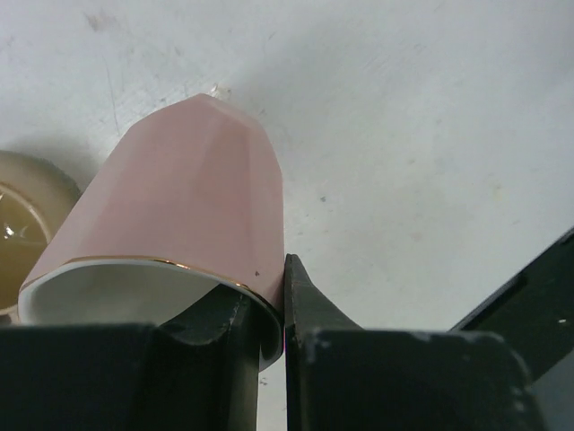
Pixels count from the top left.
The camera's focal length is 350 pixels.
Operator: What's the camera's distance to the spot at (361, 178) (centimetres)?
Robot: 32.8
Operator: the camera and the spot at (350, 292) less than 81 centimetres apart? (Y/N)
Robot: Y
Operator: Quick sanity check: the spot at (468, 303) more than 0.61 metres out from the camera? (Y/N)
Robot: N
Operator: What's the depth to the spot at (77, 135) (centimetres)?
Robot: 26.9
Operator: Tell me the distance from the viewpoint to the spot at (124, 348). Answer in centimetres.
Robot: 3.3
